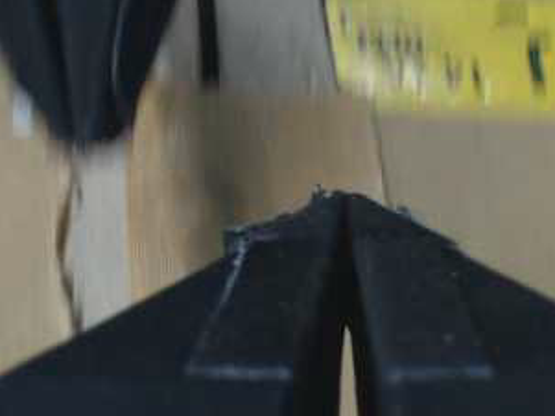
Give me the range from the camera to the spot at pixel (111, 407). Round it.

4 inches

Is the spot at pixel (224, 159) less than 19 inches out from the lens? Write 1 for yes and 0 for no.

1

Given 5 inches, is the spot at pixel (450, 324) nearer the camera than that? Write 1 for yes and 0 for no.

1

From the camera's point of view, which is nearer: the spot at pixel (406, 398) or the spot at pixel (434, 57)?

The spot at pixel (406, 398)

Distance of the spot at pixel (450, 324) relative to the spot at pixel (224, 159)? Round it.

5 inches

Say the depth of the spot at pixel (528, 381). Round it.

4 inches

